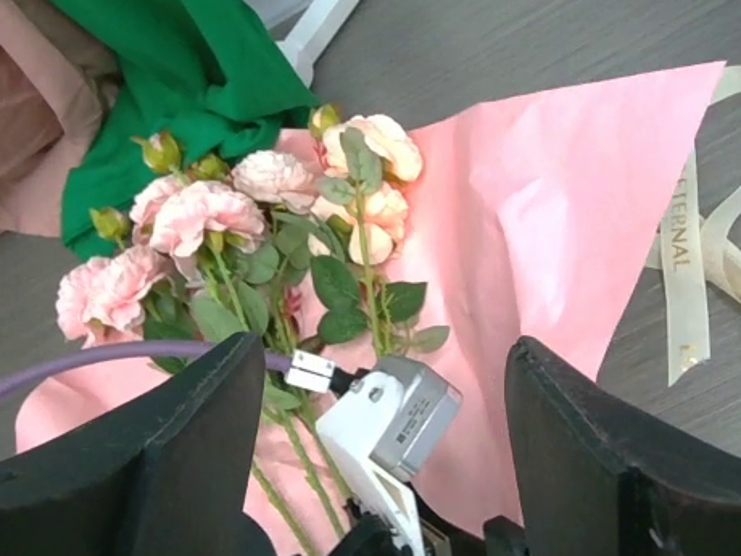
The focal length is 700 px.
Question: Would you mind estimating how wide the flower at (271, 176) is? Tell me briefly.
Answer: About 39 mm, judging by the image.

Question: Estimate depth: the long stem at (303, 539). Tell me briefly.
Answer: It's 456 mm away.

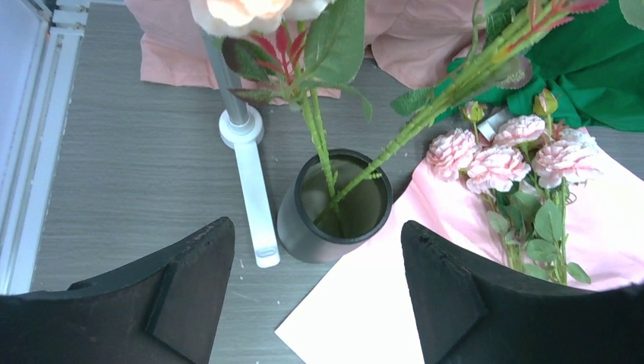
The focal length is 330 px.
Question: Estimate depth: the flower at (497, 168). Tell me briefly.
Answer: It's 411 mm away.

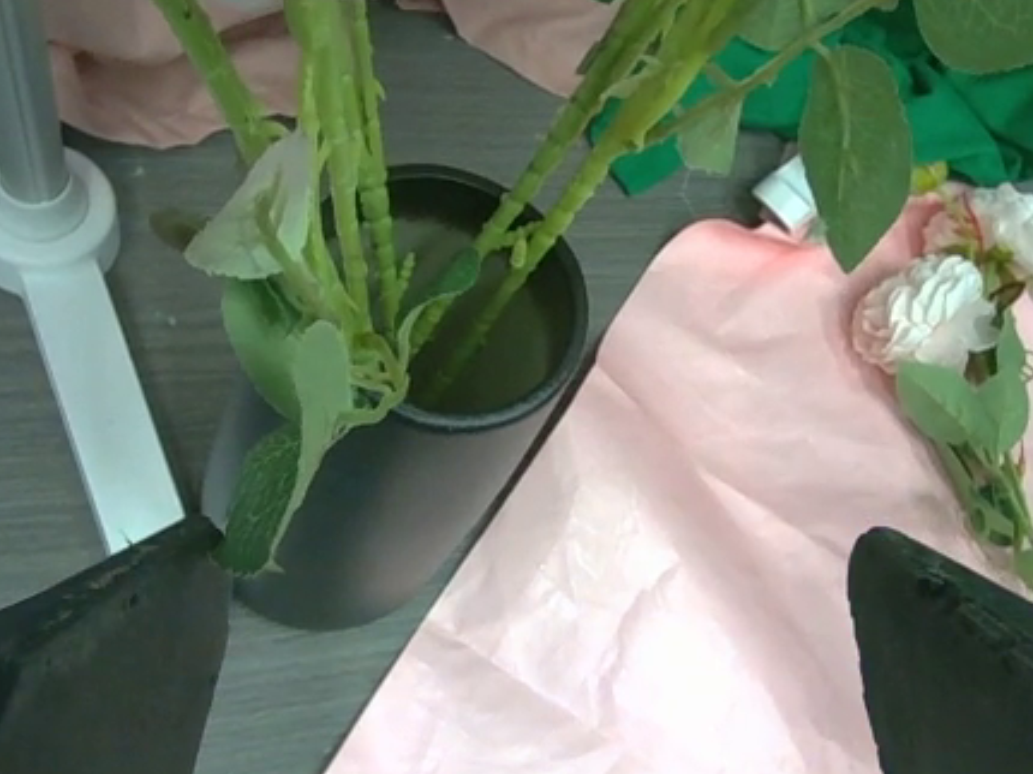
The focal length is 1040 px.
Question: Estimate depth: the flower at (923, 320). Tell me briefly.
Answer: It's 515 mm away.

